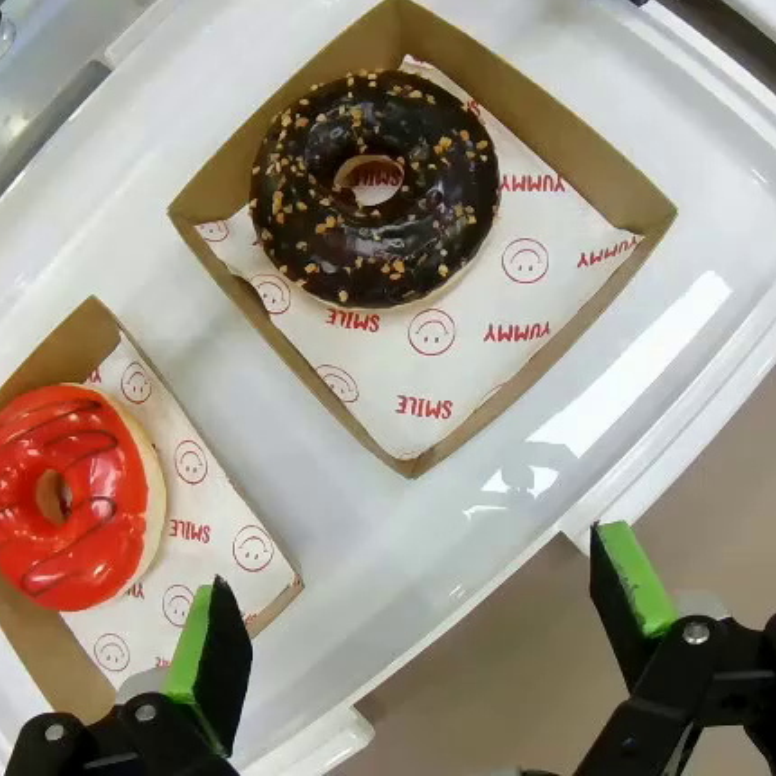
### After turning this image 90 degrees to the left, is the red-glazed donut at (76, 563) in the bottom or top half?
bottom

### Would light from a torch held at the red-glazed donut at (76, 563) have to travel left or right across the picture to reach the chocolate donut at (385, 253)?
right

